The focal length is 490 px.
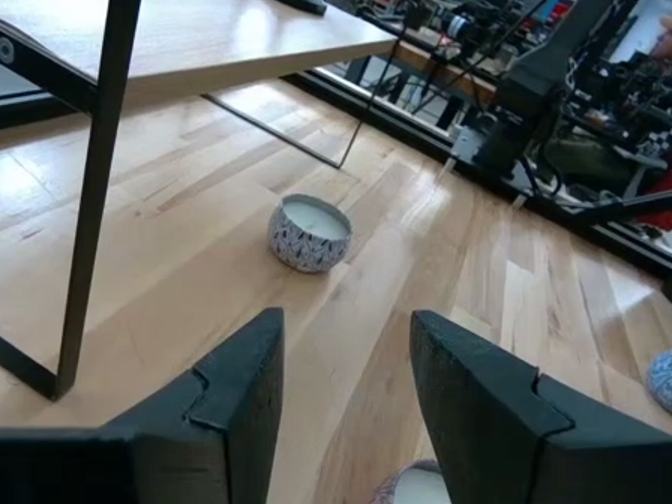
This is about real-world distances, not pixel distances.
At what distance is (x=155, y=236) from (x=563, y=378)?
330 millimetres

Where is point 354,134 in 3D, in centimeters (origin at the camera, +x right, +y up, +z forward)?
(2.4, 15.8, 65.7)

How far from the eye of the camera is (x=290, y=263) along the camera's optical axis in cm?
35.3

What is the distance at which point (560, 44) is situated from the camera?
63.6 cm

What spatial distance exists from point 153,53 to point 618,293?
0.598m

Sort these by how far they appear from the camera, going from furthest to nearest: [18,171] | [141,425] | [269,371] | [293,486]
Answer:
[18,171], [293,486], [269,371], [141,425]

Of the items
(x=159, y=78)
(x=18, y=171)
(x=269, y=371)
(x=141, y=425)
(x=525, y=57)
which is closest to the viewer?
(x=141, y=425)

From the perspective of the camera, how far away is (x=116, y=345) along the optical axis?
24.2 cm

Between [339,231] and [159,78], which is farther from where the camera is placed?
[339,231]

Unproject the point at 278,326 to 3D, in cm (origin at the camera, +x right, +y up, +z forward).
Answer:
(-1.1, -1.4, 9.4)

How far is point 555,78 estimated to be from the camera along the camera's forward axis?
63.6cm

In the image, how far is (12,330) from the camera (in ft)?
0.731

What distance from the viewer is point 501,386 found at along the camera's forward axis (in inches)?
2.80

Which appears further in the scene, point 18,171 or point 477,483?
point 18,171

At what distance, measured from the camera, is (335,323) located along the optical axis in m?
0.331

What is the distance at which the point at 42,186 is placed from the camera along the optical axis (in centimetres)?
31.5

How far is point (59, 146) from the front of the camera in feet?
1.186

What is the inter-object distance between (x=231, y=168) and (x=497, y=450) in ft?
1.339

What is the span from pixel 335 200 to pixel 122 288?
253 millimetres

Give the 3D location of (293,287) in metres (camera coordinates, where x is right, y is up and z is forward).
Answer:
(-0.031, -0.025, 0.344)

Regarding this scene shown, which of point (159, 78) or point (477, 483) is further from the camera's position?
point (159, 78)

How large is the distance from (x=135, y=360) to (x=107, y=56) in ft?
0.529

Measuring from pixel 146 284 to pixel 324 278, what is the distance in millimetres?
134
